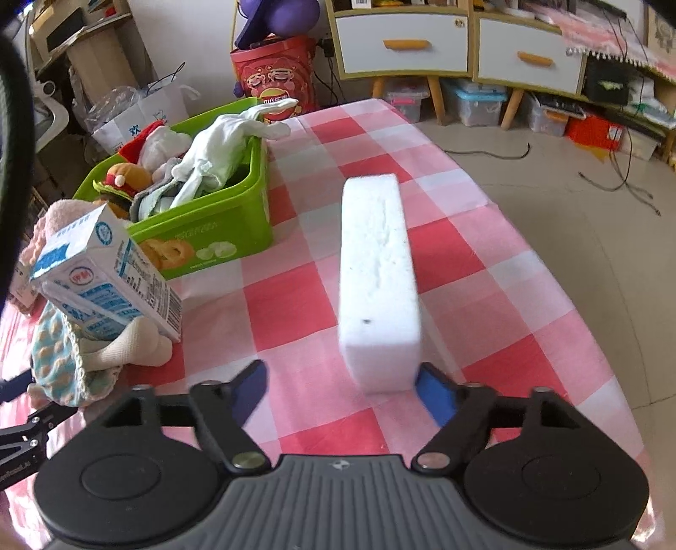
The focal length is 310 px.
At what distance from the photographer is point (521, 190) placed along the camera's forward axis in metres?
0.689

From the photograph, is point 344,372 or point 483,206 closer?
point 344,372

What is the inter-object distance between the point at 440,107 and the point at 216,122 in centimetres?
87.7

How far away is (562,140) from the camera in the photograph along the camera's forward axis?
806 millimetres

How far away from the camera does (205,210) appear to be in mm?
187

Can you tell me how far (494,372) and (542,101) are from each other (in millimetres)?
1038

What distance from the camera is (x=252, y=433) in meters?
0.162

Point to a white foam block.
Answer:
[378,275]

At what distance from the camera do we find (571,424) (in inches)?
2.51

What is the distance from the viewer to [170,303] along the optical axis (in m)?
0.203

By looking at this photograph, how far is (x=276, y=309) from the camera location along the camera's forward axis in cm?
20.8

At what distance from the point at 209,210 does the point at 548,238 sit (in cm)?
69.8

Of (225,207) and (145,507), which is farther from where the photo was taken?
(225,207)

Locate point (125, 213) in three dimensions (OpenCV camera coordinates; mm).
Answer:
(-207, -77, 245)

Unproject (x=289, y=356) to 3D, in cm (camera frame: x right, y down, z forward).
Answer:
(-3.1, 3.8, 18.7)

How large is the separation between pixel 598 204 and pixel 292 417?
936mm

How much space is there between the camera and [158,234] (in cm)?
19.0

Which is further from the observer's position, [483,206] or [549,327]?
[483,206]
